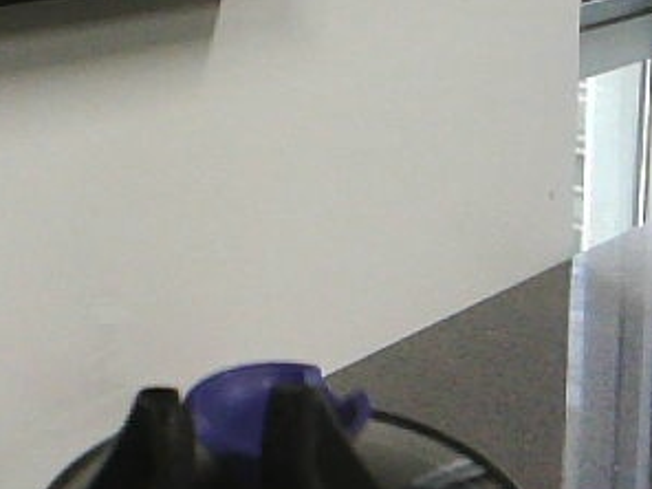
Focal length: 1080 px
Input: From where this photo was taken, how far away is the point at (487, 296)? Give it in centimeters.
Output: 87.5 centimeters
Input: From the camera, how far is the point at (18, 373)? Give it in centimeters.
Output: 57.3 centimeters
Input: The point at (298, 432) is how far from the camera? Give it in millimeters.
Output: 100 millimeters
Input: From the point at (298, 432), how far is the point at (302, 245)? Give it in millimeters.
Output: 607 millimeters
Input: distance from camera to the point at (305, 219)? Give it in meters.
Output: 0.702 meters
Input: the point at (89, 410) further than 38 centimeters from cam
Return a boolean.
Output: True
